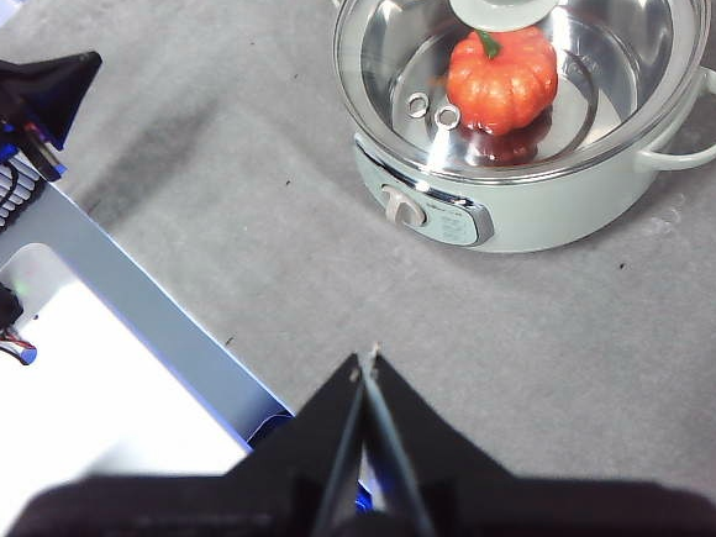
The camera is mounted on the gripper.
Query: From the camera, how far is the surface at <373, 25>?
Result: 42.1 cm
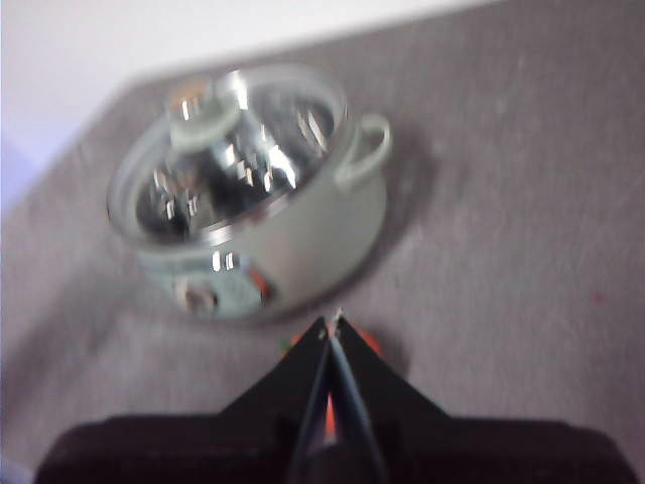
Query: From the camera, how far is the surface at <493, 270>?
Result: 39.1 cm
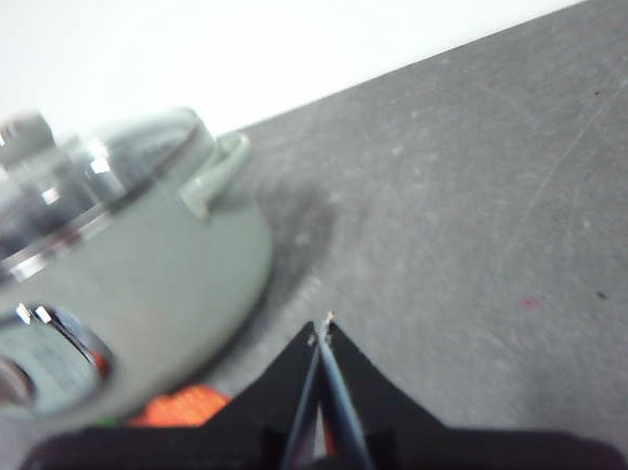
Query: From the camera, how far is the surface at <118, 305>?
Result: 29.2 cm
